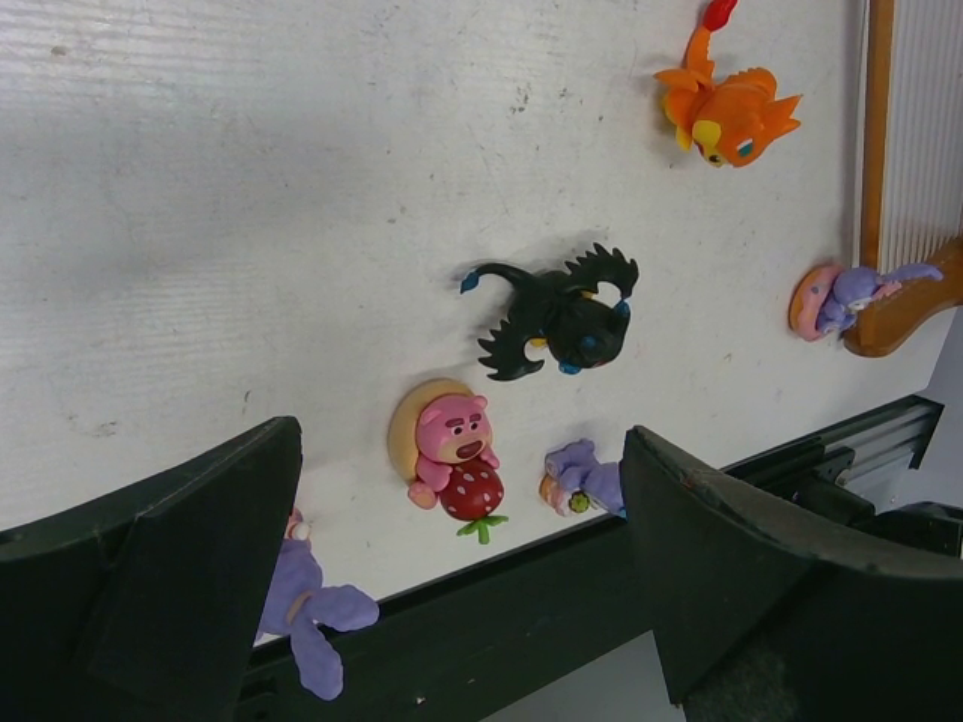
[request] Working up from the photo's lower edge, would the purple bunny toy at [298, 605] be met later than the black toy at [552, 309]?
[reply] no
[request] After a 90-degree counterclockwise rotation of the image, is the purple bunny toy at [298, 605] positioned above or below the orange toy at [733, 119]?
[reply] below
[request] A person stands opposite the camera, facing it. Is 'reach left from the black toy at [552, 309]' the right advice for getting the orange toy at [733, 119]?
[reply] yes
[request] If the robot grabbed the purple bunny toy at [298, 605] when it meant to grab the black toy at [552, 309], did it err to the right or left?
[reply] left
